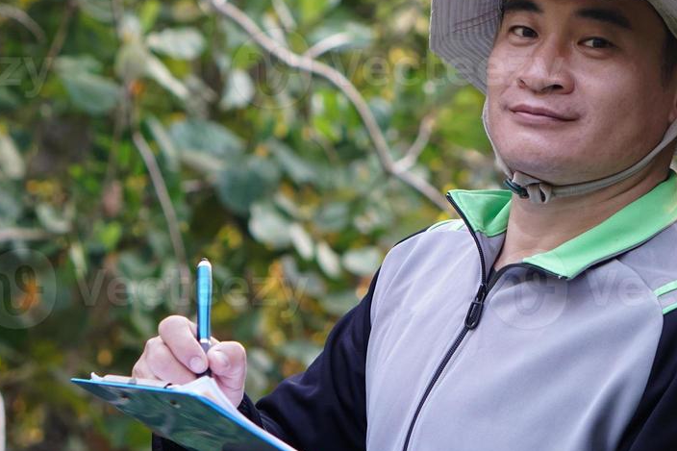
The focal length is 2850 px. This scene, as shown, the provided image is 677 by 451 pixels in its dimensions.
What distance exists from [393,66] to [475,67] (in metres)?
3.50

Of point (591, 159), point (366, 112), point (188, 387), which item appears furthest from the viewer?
point (366, 112)

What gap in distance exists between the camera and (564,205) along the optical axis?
2.90 meters

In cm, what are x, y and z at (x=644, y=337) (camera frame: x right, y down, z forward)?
(28, 10, 260)

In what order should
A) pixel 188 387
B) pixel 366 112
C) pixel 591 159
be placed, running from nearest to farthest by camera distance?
1. pixel 188 387
2. pixel 591 159
3. pixel 366 112

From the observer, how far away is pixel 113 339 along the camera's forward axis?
6300 mm

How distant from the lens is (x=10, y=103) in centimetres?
569

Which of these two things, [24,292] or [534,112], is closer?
[534,112]

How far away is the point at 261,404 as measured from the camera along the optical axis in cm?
334

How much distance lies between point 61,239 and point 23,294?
0.66 feet

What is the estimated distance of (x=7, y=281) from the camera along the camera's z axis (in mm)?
5675

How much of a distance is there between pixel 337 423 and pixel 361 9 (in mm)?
4681

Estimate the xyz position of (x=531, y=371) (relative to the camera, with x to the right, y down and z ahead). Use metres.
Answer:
(0.18, 0.14, 2.69)

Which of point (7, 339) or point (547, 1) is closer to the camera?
point (547, 1)

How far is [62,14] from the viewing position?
5.70 m

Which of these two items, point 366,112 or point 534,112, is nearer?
point 534,112

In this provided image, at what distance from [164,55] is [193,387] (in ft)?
11.4

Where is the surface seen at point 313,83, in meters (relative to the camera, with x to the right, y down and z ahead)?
(-0.05, -0.29, 5.90)

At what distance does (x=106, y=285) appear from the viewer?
586 cm

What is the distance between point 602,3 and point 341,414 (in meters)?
0.70

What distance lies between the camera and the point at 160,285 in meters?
5.59

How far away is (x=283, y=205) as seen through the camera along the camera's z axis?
5.61 meters

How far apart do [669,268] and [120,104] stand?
290cm
